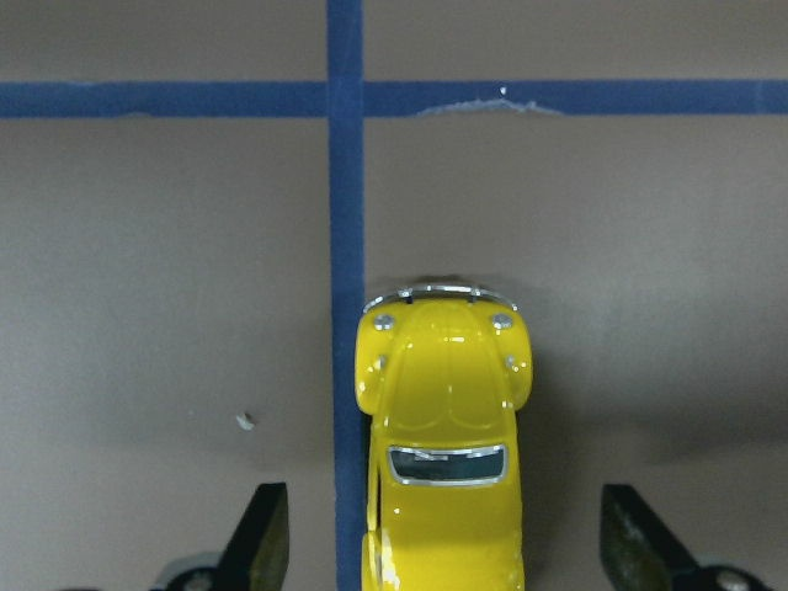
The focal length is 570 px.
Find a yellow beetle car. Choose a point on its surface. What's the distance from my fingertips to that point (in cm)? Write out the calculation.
Where the fingertips would meet: pixel (441, 501), depth ≈ 16.0 cm
Yellow beetle car: pixel (445, 372), depth ≈ 14.4 cm
Ahead = object depth - fingertip depth = 14.4 - 16.0 = -1.6 cm
Right of the fingertips ≈ 0.0 cm
Down from the fingertips ≈ -3.9 cm
Distance = √(ahead² + right² + down²) = √((-1.6)² + 0.0² + (-3.9)²) = 4.2 cm
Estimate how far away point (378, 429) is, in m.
0.146
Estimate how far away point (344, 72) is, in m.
0.163
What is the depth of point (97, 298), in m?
0.172
